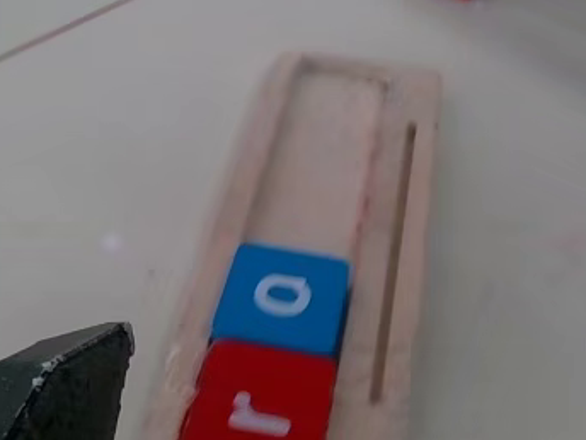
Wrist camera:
**Question:** how wide the blue block at pixel (285, 297) is, in centimetres? Format: JSON
**Answer:** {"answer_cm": 3.0}

**Question:** How far away does the blue block at pixel (285, 297) sit from the point where this was shot, in centimetres? Format: JSON
**Answer:** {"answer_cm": 16.3}

